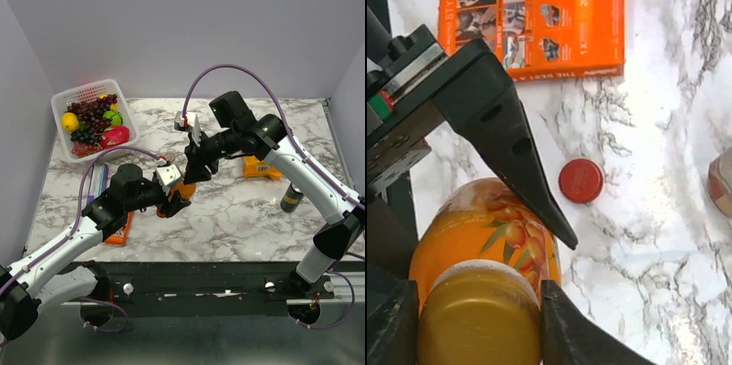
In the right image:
1. Quick one: is the red cap at (580, 180) under 8 centimeters wide? (Y/N)
Y
